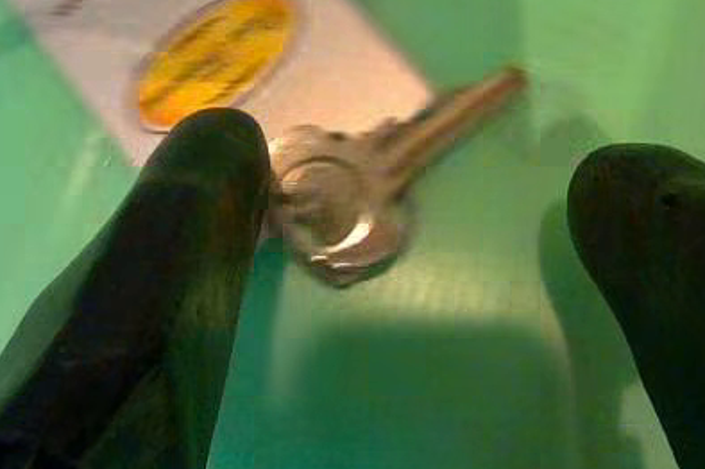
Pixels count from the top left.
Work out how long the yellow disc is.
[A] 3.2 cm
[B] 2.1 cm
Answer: A
